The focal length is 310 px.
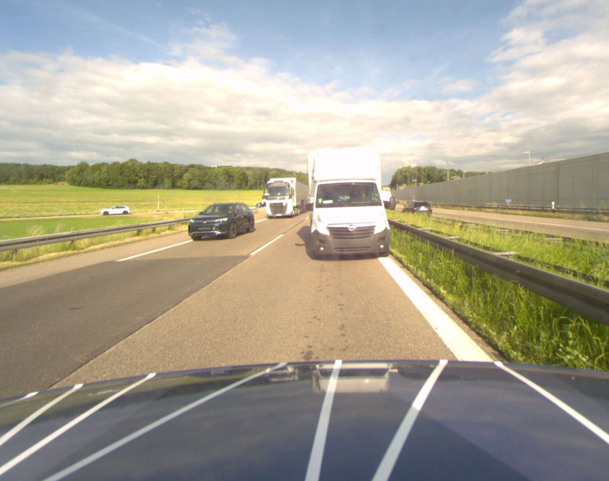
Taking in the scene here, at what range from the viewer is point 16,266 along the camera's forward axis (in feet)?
33.5

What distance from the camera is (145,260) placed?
1059cm

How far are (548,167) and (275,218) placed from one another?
31763 mm

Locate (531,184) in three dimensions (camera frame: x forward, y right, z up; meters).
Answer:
(35.77, 28.84, 6.95)

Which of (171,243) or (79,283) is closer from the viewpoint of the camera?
(79,283)

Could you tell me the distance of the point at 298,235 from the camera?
15.6 meters

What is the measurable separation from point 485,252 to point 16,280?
10836 mm

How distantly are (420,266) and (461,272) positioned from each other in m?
1.43

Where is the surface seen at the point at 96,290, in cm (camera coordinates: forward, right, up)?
(709, -420, -98)

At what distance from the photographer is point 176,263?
9802 mm

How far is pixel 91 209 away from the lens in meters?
78.0

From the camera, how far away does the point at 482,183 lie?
48650 mm

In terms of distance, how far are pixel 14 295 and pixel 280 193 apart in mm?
24884

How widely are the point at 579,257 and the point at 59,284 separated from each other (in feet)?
34.0

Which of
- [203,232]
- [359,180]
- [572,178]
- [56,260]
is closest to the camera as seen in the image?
[359,180]

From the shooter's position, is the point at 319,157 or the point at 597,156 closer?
the point at 319,157

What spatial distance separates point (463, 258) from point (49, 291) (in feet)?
27.2

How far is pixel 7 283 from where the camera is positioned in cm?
840

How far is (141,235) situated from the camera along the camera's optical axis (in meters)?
16.2

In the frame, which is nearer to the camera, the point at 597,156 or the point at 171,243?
the point at 171,243

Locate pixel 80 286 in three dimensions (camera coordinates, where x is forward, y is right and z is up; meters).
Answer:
(7.63, -4.85, -0.95)

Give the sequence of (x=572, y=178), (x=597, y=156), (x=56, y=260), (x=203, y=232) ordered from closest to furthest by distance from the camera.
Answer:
(x=56, y=260) < (x=203, y=232) < (x=597, y=156) < (x=572, y=178)

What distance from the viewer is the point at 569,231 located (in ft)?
46.0
